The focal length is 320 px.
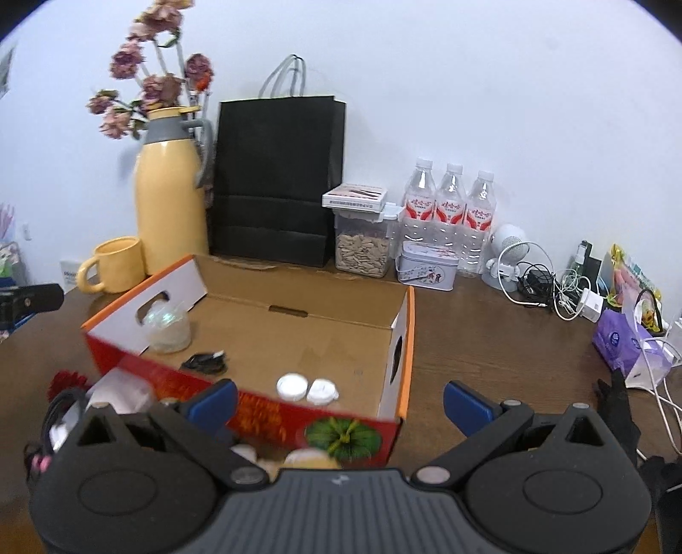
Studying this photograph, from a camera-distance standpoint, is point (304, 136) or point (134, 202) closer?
point (304, 136)

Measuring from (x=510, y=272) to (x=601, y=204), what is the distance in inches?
11.72

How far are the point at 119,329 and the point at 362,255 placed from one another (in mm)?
416

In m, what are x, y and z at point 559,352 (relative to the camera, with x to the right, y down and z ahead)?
(0.343, 0.070, 0.410)

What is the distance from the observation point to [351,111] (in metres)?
0.561

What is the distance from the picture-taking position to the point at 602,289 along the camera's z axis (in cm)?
53.7

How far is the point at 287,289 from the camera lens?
1.428 ft

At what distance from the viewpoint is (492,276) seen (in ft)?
2.017

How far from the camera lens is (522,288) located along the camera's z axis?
23.35 inches

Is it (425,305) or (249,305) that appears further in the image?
(425,305)

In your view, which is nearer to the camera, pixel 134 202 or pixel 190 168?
pixel 190 168

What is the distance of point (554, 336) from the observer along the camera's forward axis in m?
0.452

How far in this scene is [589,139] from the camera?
1.482 feet

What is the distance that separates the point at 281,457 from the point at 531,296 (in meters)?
0.565

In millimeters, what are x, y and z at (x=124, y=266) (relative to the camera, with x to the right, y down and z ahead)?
(-376, -71, 454)

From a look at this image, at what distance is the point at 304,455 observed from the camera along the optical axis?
7.57 inches

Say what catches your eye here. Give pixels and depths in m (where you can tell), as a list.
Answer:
- open cardboard box [299,337]: 0.402 m
- black cable [205,362]
- small wrapped cup [167,328]: 0.318 m
- brown table [490,341]: 0.426 m
- black paper bag [277,179]: 0.554 m

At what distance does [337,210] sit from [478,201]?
0.285 metres
